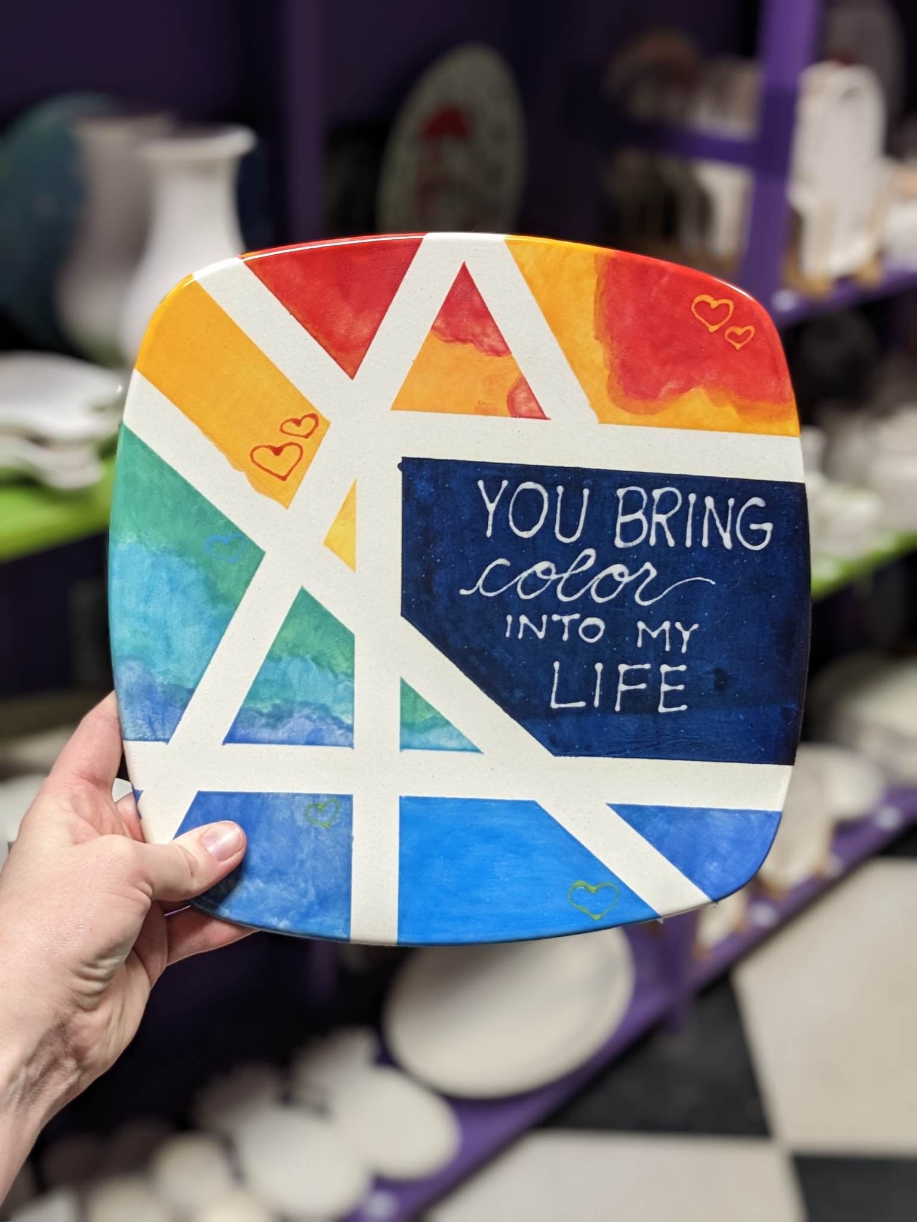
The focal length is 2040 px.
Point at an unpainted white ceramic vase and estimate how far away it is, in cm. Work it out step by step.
Location: (108, 230)
Endpoints: (91, 360), (125, 115)
Span in the image = sqrt((125 - 91)**2 + (360 - 115)**2) = 247 px
True span ~ 23.0 cm
Depth = focal length * true span / span in the image = 2040 * 23.0 / 247 = 190.0 cm
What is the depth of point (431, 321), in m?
1.417
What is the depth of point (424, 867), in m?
1.503
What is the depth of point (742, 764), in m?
1.509
